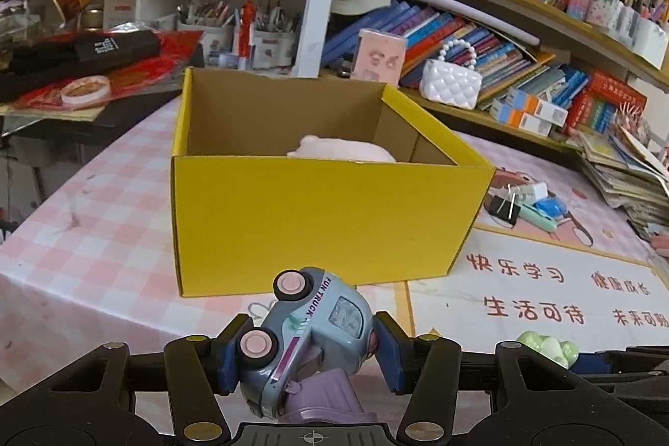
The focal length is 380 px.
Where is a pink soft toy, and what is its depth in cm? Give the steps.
Position in the image: (344, 149)
Endpoints: (299, 146), (388, 152)
Size in the image = sqrt((388 - 299)^2 + (152 - 146)^2) = 89 px
Real size: about 8.5 cm
Depth = focal length * real size / size in the image = 380 * 8.5 / 89 = 36.3 cm
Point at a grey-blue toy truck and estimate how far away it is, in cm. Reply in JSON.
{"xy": [308, 326], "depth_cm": 12.1}
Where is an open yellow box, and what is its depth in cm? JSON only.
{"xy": [324, 225], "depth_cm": 26.1}
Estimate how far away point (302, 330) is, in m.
0.120
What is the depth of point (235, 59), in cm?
77.3
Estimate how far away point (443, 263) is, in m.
0.332
